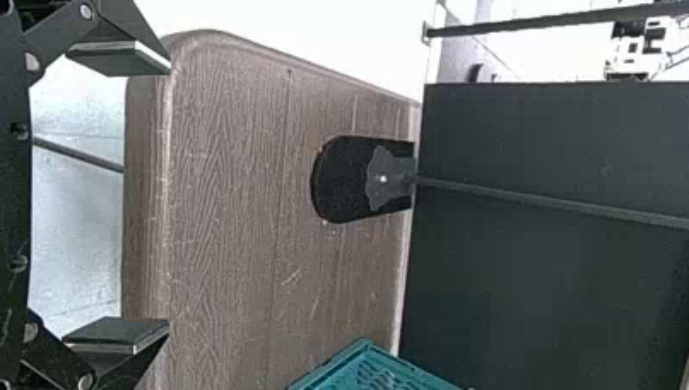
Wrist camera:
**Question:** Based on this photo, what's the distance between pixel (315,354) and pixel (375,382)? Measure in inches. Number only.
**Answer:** 2.7

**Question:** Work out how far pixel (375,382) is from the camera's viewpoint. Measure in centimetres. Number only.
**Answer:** 36.6

